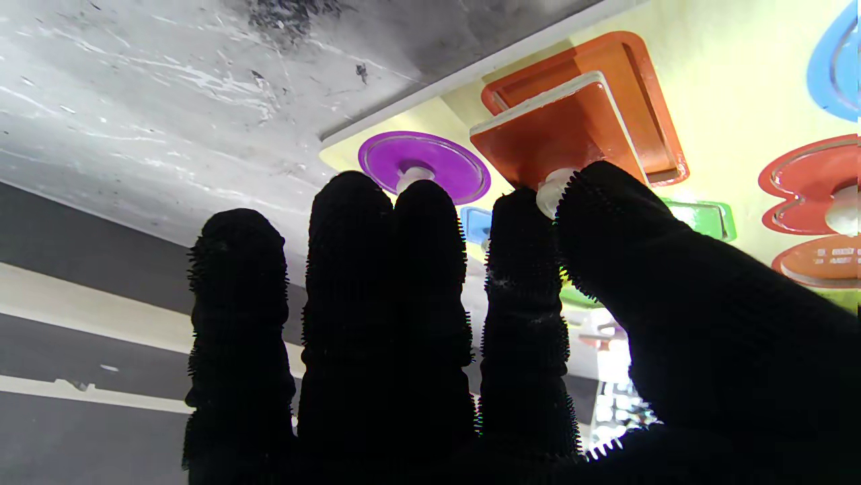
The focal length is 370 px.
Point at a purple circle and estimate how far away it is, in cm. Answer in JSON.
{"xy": [395, 150], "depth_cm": 12.7}
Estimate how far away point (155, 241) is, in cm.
37.2
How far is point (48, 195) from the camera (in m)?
0.306
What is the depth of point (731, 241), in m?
0.146
